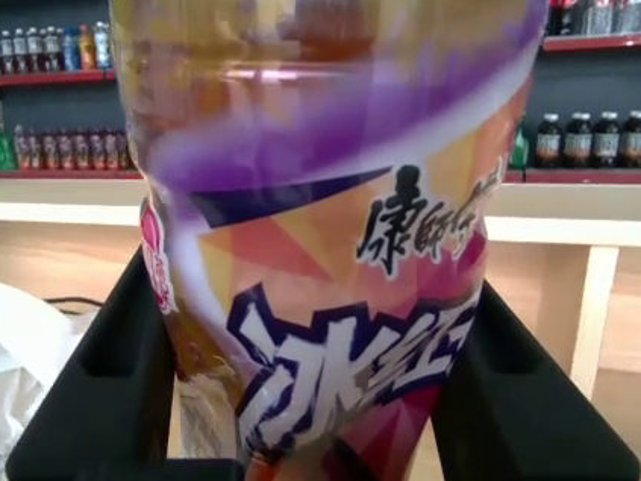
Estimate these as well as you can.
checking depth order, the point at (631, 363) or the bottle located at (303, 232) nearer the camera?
the bottle located at (303, 232)
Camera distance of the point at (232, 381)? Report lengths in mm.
~79 mm
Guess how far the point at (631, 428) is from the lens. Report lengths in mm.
~433 mm
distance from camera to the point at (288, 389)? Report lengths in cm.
~7.7 cm
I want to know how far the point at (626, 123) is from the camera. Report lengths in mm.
~1624 mm
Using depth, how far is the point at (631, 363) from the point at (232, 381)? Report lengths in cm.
~53.7 cm
